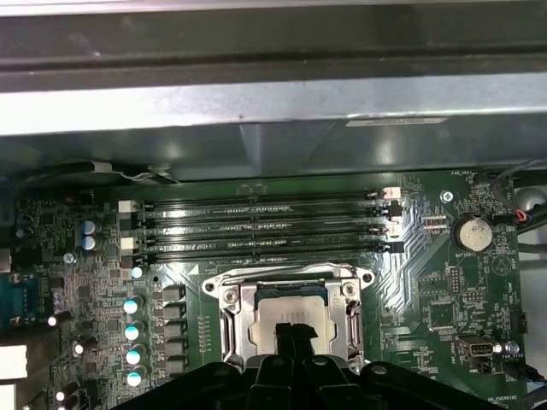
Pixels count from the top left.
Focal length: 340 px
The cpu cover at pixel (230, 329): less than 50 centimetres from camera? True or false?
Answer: true
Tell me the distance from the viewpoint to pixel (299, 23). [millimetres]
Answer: Roughly 55 millimetres from the viewpoint.
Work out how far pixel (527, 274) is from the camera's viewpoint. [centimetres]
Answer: I'd say 22.2 centimetres.
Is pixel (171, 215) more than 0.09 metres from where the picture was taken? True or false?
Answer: true
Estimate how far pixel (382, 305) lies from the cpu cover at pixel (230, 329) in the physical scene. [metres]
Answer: I get 0.092 metres.
